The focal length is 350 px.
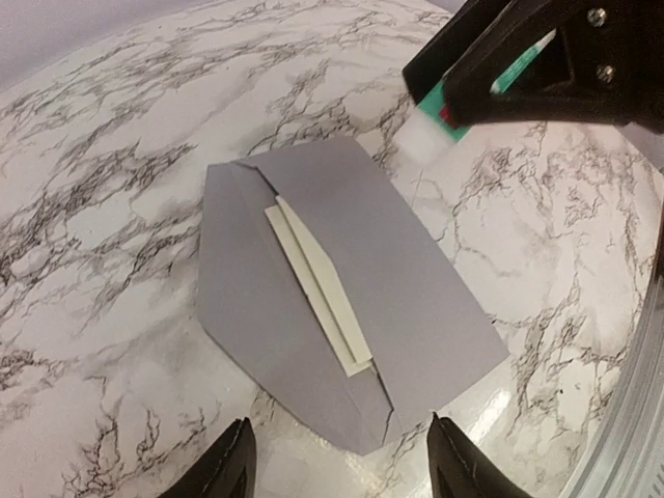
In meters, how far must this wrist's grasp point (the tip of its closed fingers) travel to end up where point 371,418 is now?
0.10

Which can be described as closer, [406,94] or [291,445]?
[291,445]

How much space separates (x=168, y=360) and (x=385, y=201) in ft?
0.61

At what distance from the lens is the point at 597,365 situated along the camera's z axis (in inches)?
8.49

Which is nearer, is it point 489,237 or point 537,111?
point 537,111

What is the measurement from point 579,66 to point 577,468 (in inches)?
9.67

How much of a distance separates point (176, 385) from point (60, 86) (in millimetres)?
389

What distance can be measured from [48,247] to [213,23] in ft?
1.21

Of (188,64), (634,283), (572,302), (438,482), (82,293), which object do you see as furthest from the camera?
(188,64)

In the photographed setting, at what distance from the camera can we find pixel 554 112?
99 mm

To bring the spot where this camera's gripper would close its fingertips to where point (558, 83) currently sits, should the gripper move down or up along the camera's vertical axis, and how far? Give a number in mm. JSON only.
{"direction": "up", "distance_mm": 118}

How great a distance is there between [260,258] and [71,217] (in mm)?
161

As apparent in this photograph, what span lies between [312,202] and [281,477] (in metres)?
0.18

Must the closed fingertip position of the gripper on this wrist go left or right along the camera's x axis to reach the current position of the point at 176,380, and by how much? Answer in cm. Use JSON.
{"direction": "left", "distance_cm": 9.3}

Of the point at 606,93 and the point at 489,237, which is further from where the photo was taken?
the point at 489,237

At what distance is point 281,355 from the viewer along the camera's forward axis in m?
0.20

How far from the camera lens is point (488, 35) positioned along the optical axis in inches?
3.41

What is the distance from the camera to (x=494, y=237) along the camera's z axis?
26.1 cm

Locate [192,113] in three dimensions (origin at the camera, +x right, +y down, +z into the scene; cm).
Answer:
(-13.5, -13.1, 28.6)

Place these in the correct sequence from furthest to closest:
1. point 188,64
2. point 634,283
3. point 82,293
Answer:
point 188,64, point 634,283, point 82,293

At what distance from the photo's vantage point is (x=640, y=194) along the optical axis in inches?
13.58

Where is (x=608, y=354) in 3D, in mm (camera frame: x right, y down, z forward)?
(222, 81, 222)

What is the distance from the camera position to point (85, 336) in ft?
0.58

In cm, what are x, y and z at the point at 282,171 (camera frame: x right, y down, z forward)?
(-4.3, -6.5, 26.2)

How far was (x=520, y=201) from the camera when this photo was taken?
11.32 inches

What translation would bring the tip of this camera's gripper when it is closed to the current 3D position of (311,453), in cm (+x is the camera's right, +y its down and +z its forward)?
(-1.5, 5.4, 7.6)

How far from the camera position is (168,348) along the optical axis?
186 millimetres
